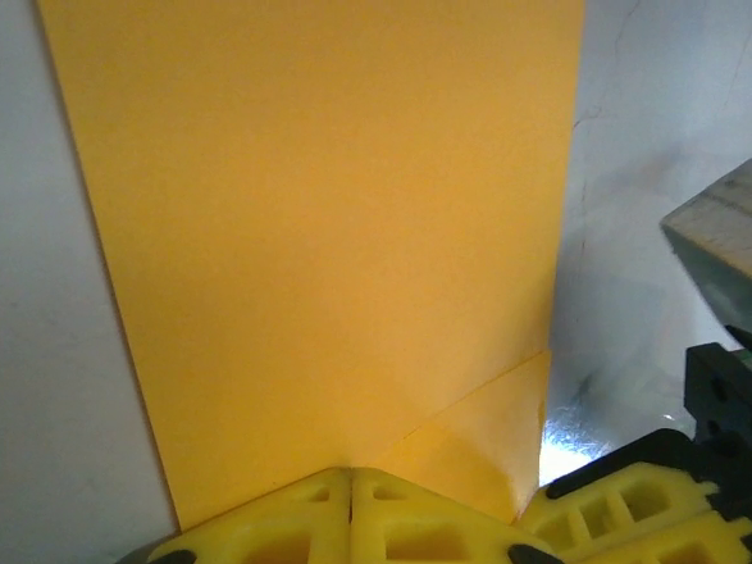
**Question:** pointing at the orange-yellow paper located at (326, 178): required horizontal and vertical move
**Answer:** left 4 millimeters; up 57 millimeters

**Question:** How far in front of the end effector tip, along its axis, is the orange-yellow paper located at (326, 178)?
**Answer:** 6 millimeters

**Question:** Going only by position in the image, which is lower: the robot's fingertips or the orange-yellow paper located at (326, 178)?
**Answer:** the robot's fingertips

